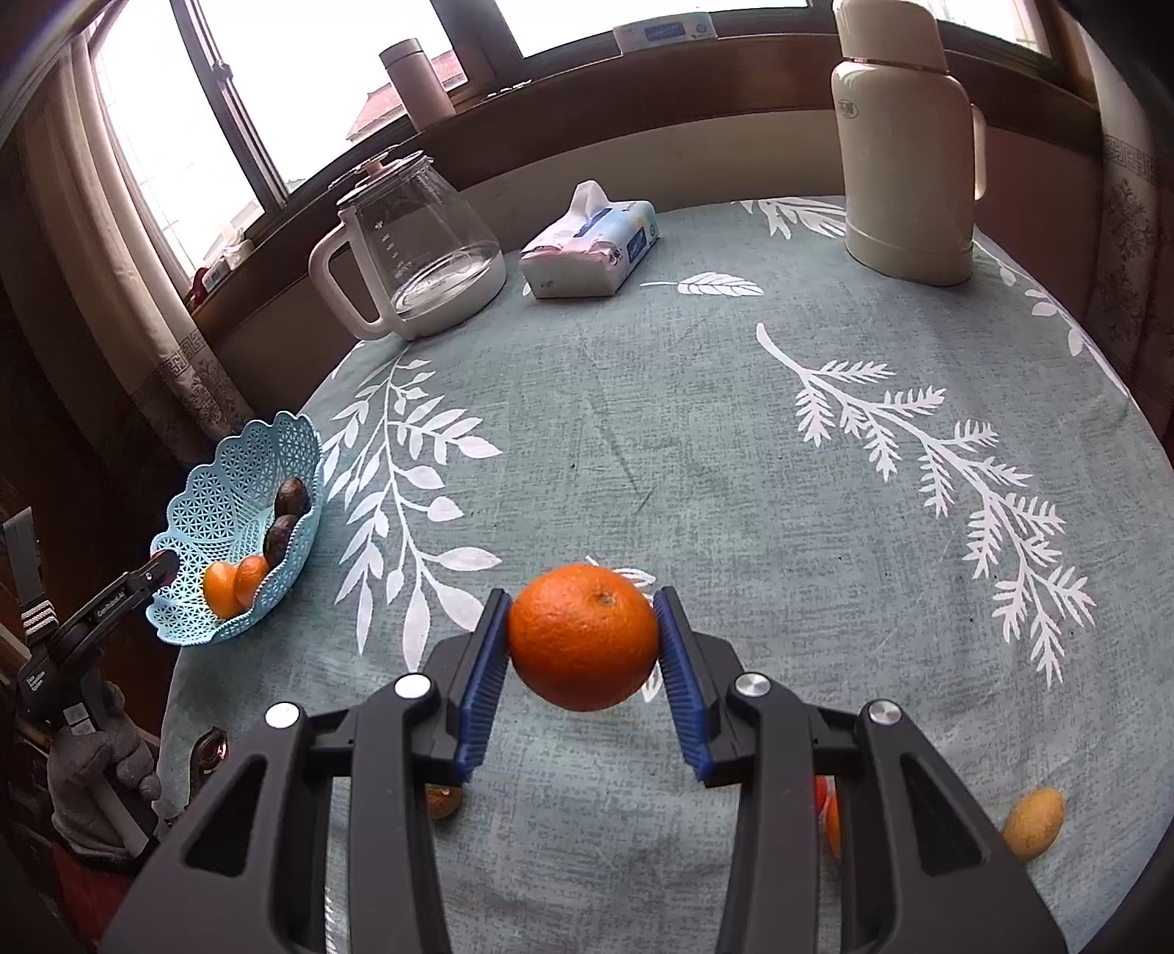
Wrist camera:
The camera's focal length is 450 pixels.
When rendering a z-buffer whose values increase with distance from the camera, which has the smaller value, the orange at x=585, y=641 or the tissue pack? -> The orange
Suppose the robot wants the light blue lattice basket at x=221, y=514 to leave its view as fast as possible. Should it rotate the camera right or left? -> Right
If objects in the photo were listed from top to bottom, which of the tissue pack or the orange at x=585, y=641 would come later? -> The orange
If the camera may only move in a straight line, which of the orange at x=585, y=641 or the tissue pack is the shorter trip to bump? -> The orange
